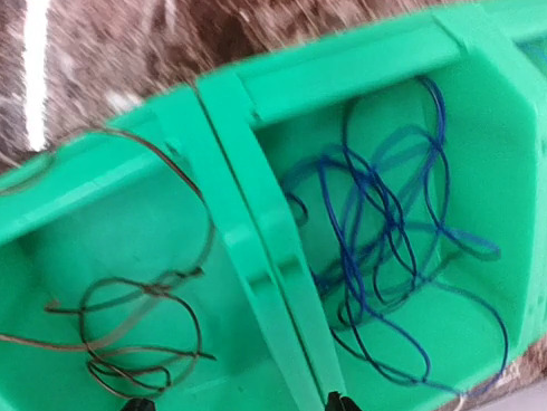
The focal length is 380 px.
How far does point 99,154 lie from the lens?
122mm

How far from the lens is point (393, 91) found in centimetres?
18.1

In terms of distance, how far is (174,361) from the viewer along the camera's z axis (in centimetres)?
20.4

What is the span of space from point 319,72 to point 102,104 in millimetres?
93

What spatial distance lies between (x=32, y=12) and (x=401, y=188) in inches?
7.93

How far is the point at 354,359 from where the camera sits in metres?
0.195

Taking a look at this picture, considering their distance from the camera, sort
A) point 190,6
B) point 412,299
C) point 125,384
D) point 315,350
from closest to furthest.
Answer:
1. point 315,350
2. point 190,6
3. point 125,384
4. point 412,299

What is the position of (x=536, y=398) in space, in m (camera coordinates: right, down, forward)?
(0.412, 0.285, 0.443)

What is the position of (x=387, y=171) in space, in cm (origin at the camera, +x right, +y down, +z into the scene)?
(6.1, -1.8, 19.7)

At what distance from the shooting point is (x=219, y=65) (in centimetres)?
16.0

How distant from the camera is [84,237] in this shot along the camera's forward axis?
16.7cm

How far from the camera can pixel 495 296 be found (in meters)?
0.181

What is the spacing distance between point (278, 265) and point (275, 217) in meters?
0.015

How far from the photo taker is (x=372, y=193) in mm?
198

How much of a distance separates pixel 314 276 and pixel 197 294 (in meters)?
0.064

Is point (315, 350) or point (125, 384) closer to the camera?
point (315, 350)

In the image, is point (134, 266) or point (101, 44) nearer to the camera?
point (101, 44)

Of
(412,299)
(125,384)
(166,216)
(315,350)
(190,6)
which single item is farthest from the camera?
(412,299)

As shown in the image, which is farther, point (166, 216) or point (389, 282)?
point (389, 282)

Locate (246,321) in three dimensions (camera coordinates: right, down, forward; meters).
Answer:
(-0.015, 0.064, 0.206)

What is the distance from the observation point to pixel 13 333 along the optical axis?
12.9 cm

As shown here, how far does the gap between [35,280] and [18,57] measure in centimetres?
10.8

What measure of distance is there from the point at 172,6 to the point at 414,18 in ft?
0.339
